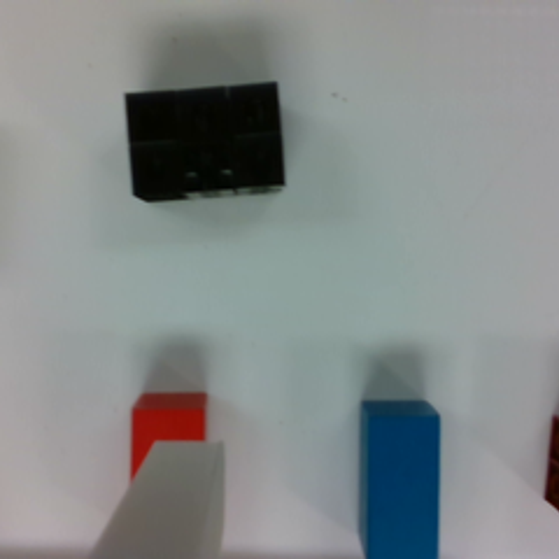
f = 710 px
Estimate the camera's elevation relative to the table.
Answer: It's 29.4 centimetres up.
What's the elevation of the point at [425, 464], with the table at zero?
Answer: Its height is 3.1 centimetres.
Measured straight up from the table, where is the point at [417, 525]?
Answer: Its height is 3.1 centimetres.
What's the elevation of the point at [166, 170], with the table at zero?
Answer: It's 3.5 centimetres up.
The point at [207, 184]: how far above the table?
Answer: Its height is 3.4 centimetres.
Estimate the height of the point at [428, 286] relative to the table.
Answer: It's 0.0 centimetres up.
